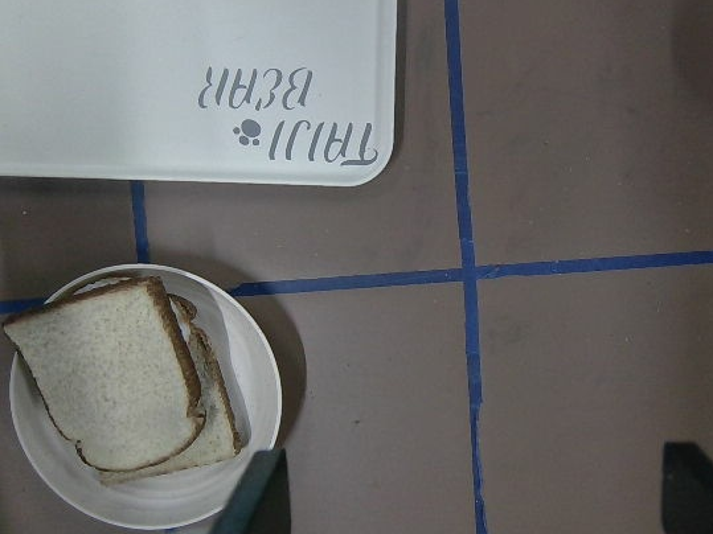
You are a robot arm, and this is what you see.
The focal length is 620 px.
**How much further along its pointing direction must the tool tip go to reach the level of the bread @ (103,350)?**
The approach depth from the fingertips to the bread @ (103,350) is about 26.3 cm.

**For alignment with the bread @ (103,350), what lateral step should the arm take?**
The side-to-side move that centers the gripper on the bread @ (103,350) is 23.7 cm left.

